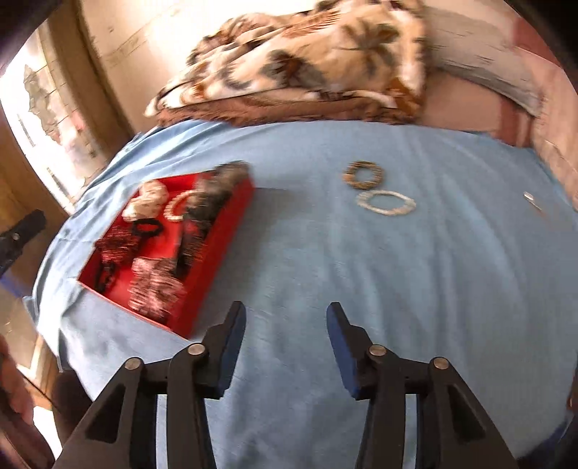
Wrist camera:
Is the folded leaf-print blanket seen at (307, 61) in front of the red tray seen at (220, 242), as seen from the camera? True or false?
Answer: false
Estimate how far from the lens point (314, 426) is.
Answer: ~13cm
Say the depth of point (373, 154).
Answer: ~33cm
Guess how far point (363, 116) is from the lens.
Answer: ~42cm
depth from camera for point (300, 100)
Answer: ~43cm
